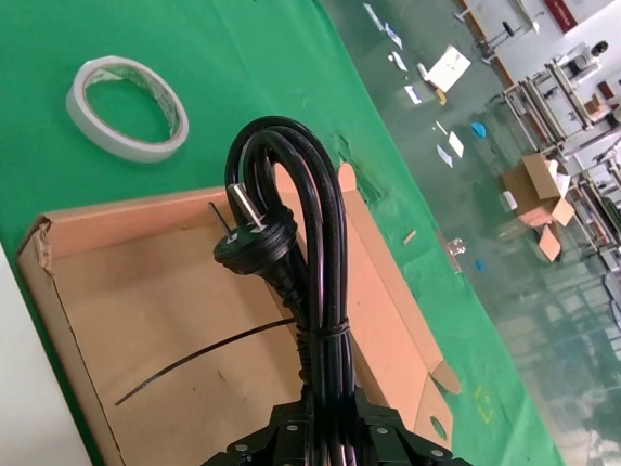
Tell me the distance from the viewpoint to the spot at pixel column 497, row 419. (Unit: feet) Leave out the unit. 1.8
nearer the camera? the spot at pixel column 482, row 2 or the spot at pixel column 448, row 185 spot at pixel column 448, row 185
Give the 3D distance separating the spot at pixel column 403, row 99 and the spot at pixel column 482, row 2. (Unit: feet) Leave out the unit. 13.6
